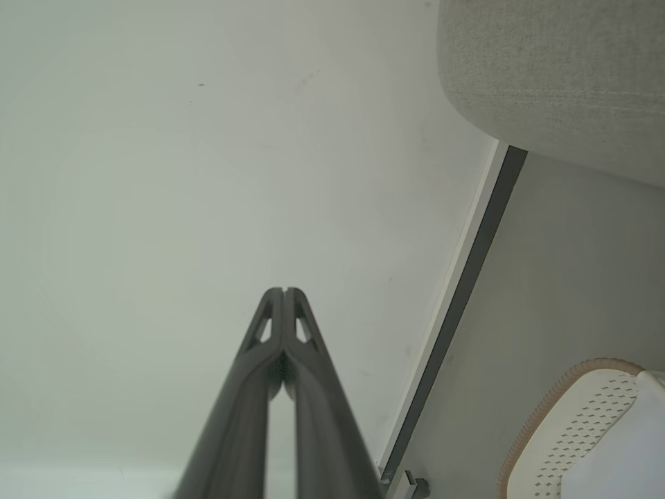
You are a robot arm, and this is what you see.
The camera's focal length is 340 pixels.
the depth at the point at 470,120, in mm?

About 387mm.

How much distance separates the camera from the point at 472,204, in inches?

About 28.5in.

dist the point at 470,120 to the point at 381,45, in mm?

About 270mm.

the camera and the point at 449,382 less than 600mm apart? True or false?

False.

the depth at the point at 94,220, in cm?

About 58.0cm.

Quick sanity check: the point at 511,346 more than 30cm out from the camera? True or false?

True.

